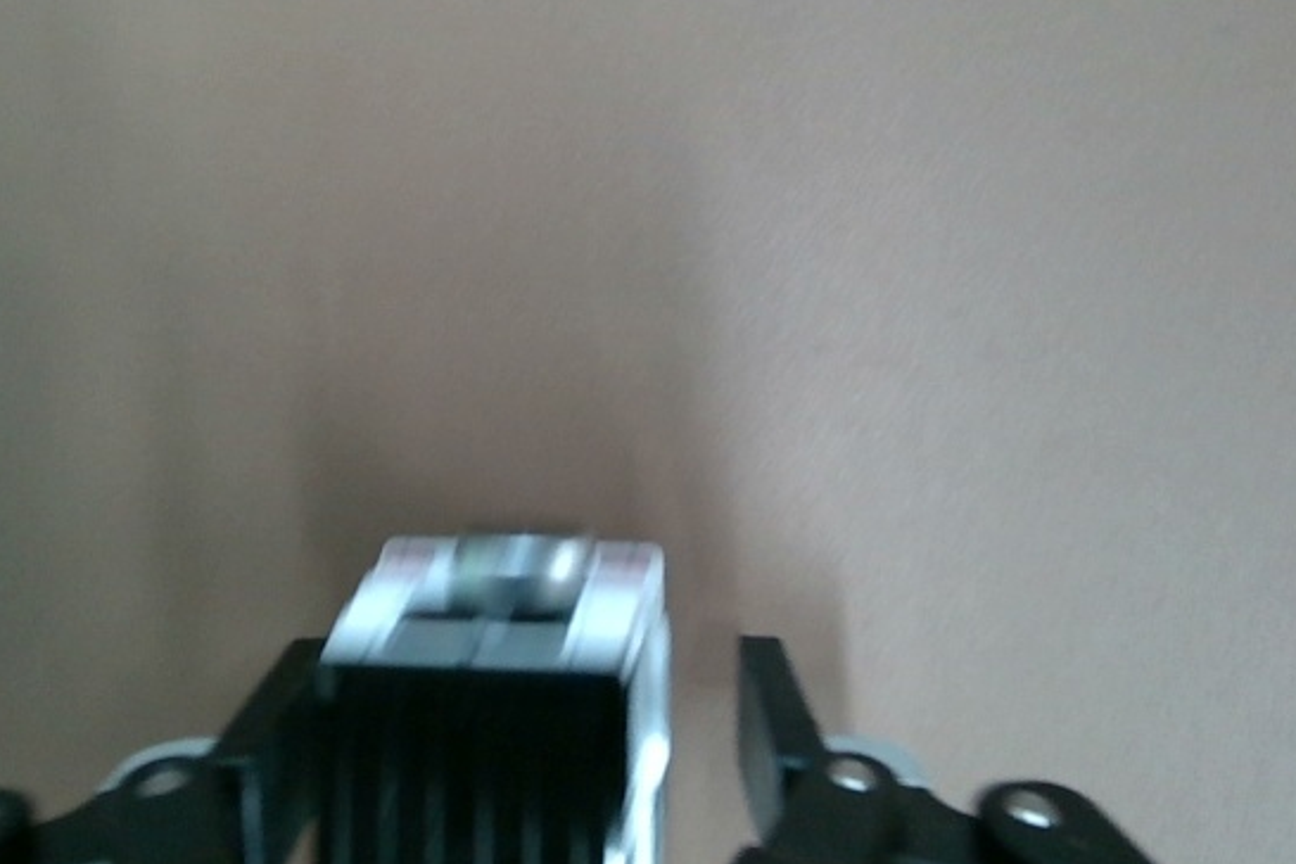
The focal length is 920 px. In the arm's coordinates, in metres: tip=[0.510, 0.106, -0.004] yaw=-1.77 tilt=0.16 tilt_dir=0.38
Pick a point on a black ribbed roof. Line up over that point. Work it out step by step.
Black ribbed roof: at (485, 770)
Going straight down, the gripper lands at: (536, 673)
Offset right in the picture ≈ 0.000 m
Offset up in the picture ≈ 0.001 m
Picture right, in the arm's axes = (cos(yaw), sin(yaw)) = (cos(-1.77), sin(-1.77)) = (-0.198, -0.980)
Picture up, in the arm's axes = (-sin(yaw), cos(yaw)) = (0.980, -0.198)
Move = offset right * picture right + offset up * picture up = 0.000 * (-0.198, -0.980) + 0.001 * (0.980, -0.198) = (0.001, 0.000) m
Goal = tip + move = (0.510, 0.106) + (0.001, 0.000) = (0.511, 0.106) m
Distance to move = sqrt(0.001^2 + 0.000^2) = 0.001 m
Lined up before moving (within 0.02 m)? 0.001 < 0.02, so yes
